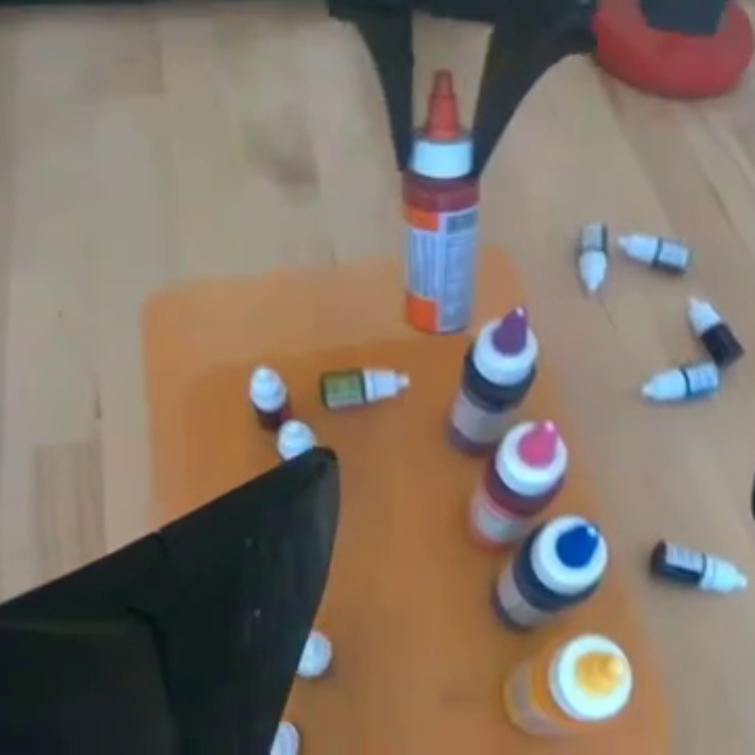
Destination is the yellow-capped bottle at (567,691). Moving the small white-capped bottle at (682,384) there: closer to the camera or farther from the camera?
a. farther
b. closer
b. closer
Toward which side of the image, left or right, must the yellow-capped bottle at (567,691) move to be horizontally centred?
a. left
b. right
a. left
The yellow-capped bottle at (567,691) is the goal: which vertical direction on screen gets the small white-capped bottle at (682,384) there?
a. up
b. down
b. down
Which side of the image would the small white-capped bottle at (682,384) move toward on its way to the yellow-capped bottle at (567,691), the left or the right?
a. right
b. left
b. left
